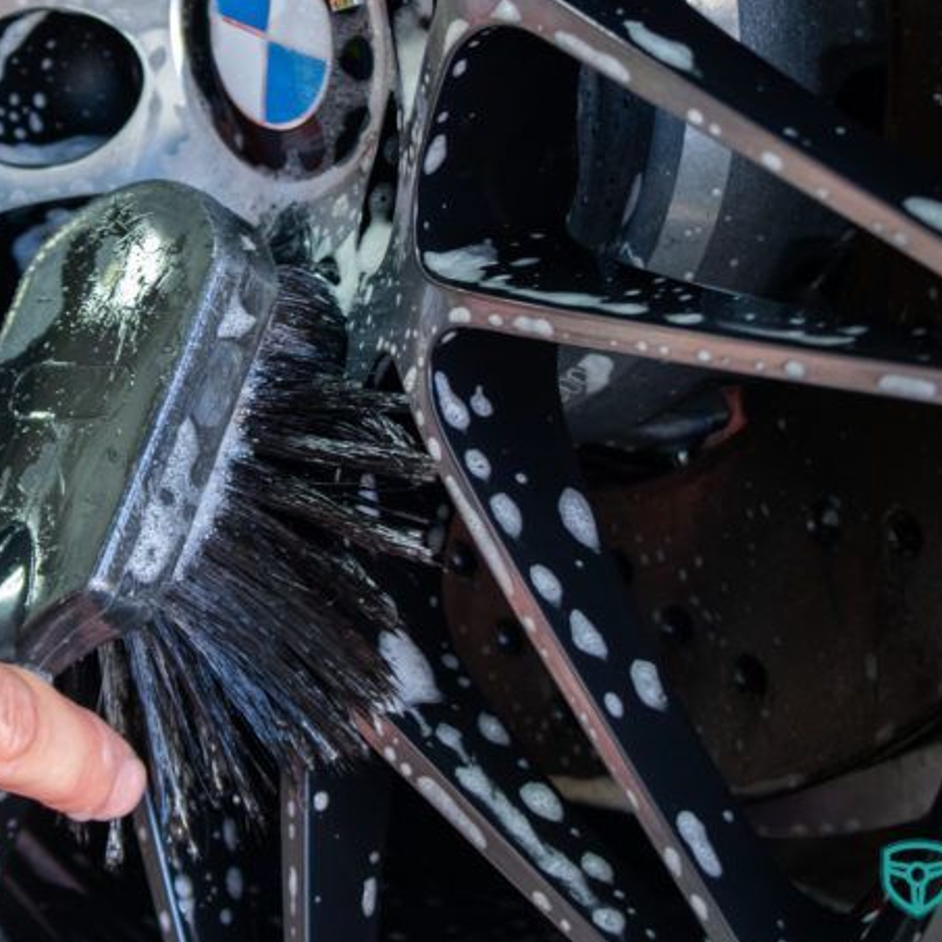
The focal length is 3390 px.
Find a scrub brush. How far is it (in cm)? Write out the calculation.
Pixel: (179, 502)
Endpoints: (115, 196), (248, 816)
Apparent size = sqrt((248 - 115)^2 + (816 - 196)^2) = 634 px
True size ≈ 14.7 cm
Depth = focal length * true size / apparent size = 3390 * 14.7 / 634 = 78.6 cm
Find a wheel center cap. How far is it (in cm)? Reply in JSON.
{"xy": [279, 32], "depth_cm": 80.6}
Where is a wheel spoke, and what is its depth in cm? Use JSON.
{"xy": [739, 333], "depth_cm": 68.4}
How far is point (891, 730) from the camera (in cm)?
79.9
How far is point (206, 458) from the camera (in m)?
0.774
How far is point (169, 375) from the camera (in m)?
0.767
